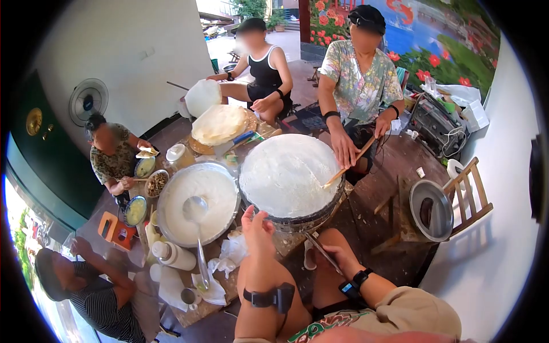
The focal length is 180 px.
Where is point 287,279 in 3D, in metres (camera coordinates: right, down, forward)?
(0.027, 0.252, 0.387)

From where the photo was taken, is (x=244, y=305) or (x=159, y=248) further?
(x=159, y=248)

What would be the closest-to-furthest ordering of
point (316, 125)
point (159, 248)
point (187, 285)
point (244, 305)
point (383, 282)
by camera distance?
point (244, 305), point (383, 282), point (159, 248), point (187, 285), point (316, 125)

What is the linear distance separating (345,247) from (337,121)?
47.2 cm

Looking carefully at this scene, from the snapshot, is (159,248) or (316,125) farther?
(316,125)

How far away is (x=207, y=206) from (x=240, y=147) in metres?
0.37

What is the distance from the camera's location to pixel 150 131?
1999 mm

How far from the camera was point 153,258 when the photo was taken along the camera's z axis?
535 mm

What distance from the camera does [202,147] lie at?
0.94m

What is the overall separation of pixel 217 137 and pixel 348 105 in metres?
0.71

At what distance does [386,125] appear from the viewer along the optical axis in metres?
0.61

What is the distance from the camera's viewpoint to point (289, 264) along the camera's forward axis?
97.0 cm

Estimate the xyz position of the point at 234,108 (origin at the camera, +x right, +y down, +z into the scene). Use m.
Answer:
(-0.260, -0.442, 1.024)

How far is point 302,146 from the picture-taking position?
668mm

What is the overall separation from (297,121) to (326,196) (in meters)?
0.60

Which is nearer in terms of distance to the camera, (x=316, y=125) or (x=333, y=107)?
(x=333, y=107)

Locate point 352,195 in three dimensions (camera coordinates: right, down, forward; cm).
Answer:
(56.5, 12.7, 120.9)

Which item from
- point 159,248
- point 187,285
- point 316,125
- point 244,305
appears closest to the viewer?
point 244,305

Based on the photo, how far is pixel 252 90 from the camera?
4.467 feet

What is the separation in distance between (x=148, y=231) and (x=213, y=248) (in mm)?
339

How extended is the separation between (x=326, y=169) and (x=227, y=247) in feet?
1.51

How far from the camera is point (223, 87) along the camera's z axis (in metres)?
1.42

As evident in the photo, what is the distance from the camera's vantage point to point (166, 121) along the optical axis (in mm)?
2013
